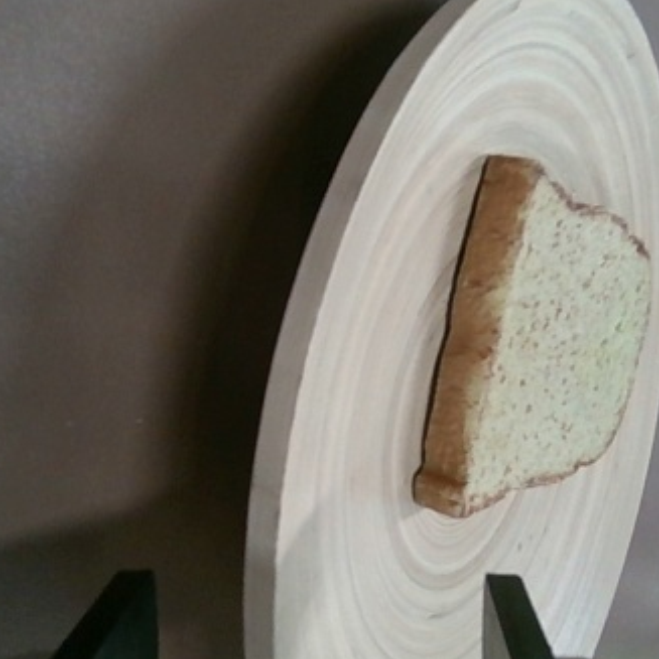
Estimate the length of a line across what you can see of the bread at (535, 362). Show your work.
Actual size ≈ 10.8 cm
Opposite edges: (504, 495), (575, 201)
Size in pixels = sqrt((575 - 504)^2 + (495 - 201)^2) = 302 px
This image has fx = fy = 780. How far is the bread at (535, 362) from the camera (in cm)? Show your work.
Depth = focal length * actual size / size in pixels = 780 * 10.8 / 302 = 27.9 cm
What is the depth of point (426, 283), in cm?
24.5
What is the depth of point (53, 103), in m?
0.148
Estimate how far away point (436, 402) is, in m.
0.259
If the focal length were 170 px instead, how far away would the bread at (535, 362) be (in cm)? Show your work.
Depth = focal length * actual size / size in pixels = 170 * 10.8 / 302 = 6.1 cm
